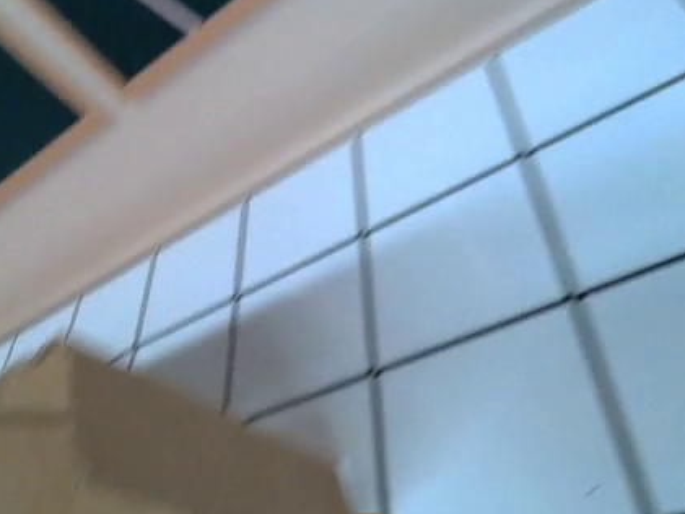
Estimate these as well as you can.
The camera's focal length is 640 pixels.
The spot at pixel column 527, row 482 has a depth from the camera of 24.8 centimetres.
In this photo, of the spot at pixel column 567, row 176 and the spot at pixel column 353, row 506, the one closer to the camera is the spot at pixel column 353, row 506.
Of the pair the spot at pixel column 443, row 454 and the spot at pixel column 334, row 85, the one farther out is the spot at pixel column 334, row 85.
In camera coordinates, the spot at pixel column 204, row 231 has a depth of 50.6 centimetres.
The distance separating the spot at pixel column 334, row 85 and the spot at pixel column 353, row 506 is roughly 30.5 centimetres.
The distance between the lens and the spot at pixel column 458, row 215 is 35.6 centimetres.
